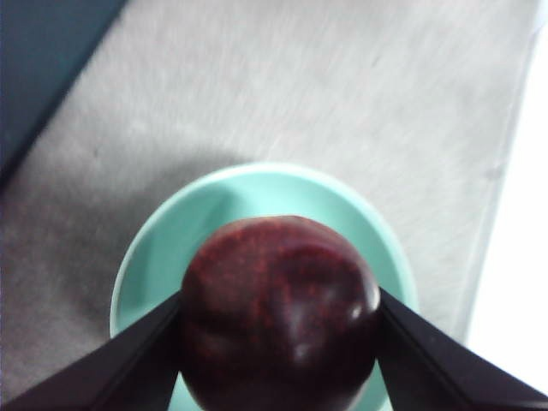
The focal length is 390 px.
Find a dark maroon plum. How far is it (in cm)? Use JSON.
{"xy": [280, 294], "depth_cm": 9.2}
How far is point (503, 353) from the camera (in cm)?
23.9
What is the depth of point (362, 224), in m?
0.175
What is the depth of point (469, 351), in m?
0.084
